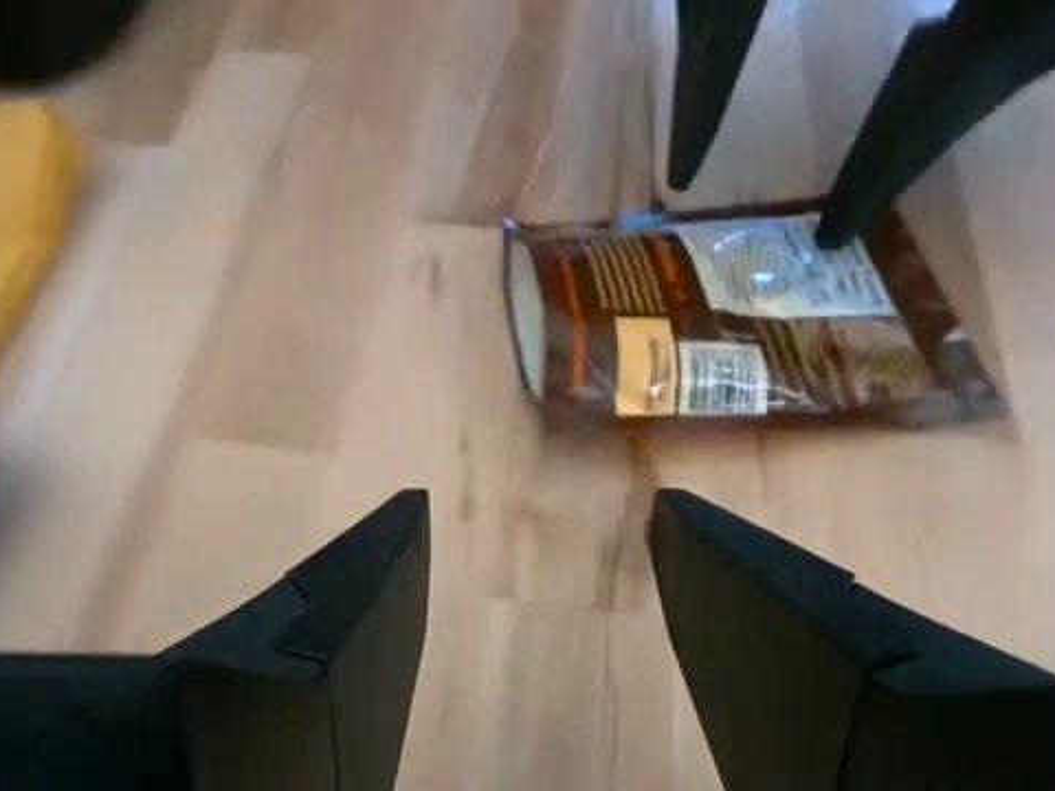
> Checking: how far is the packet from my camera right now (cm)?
~19.3 centimetres
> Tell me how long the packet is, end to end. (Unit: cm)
~12.6 centimetres
